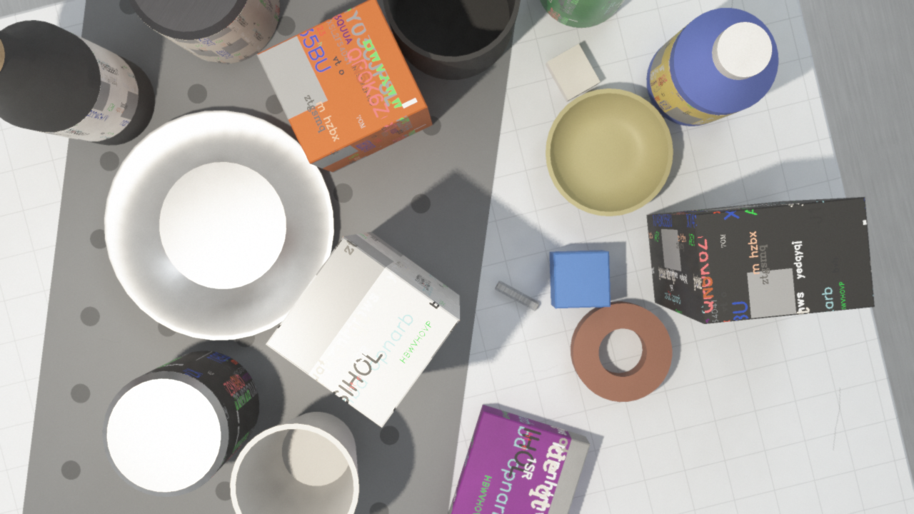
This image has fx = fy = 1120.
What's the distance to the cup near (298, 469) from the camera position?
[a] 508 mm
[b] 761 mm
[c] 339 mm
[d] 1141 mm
b
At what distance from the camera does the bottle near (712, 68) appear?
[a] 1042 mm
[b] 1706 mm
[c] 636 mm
c
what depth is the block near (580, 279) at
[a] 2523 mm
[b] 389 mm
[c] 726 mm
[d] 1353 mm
c
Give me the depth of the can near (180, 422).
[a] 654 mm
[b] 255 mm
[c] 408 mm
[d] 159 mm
a
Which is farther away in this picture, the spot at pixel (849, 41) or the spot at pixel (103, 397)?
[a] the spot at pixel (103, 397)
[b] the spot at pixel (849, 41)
b
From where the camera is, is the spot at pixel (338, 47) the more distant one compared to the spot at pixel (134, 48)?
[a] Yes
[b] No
b
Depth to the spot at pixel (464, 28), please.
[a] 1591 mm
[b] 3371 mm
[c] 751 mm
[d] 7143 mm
c
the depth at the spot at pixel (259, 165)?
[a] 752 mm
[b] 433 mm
a
